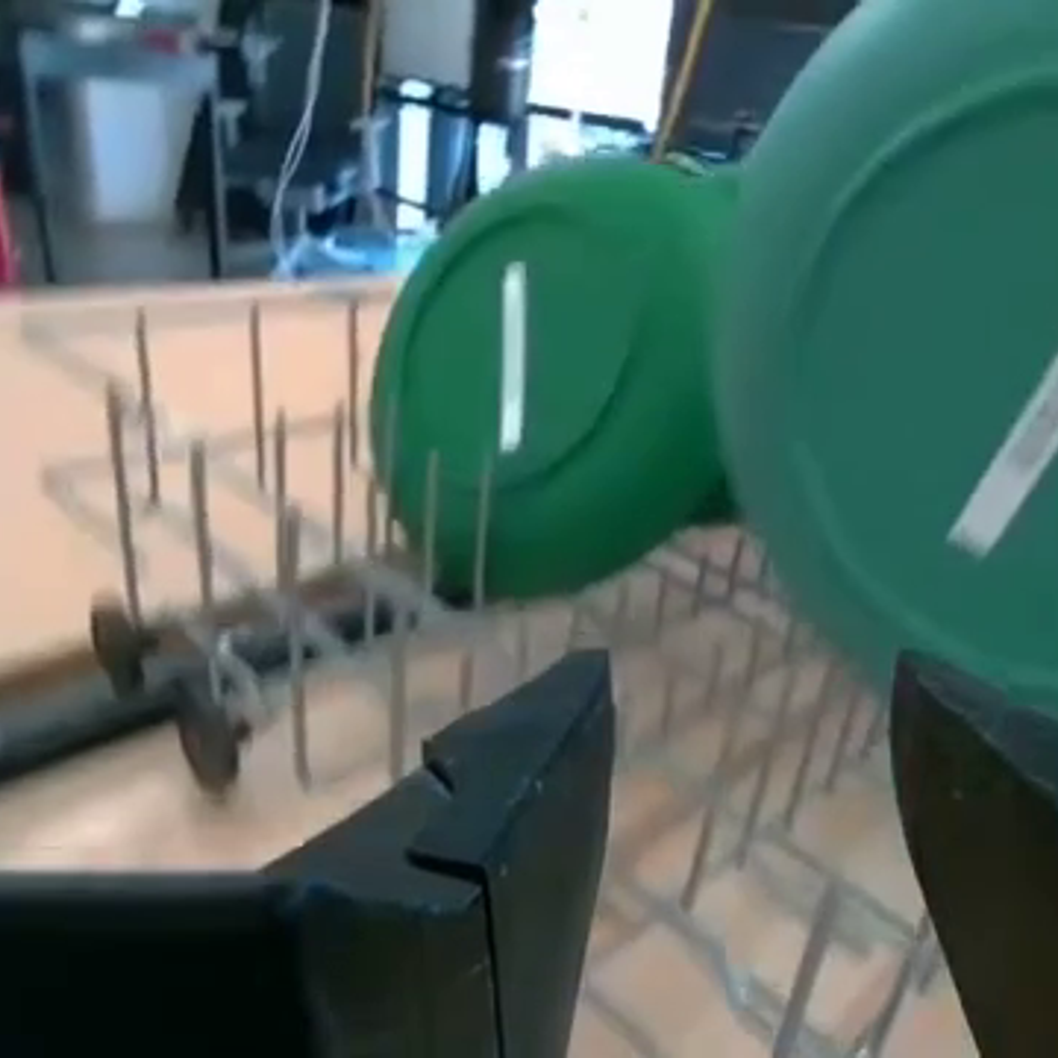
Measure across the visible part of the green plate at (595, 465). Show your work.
Physical size ≈ 21.5 cm
Edge pixels: (541, 593), (555, 165)
Size in the image = √((555 - 541)² + (593 - 165)²) = 428 px
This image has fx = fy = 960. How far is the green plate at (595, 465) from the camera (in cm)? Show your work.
Depth = focal length × physical size / size in the image = 960 × 21.5 / 428 = 48.2 cm
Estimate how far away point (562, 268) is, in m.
0.462
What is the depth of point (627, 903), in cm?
38.6
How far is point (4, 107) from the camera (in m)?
2.554
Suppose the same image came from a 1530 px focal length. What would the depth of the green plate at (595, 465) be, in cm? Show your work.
Depth = focal length × physical size / size in the image = 1530 × 21.5 / 428 = 76.9 cm
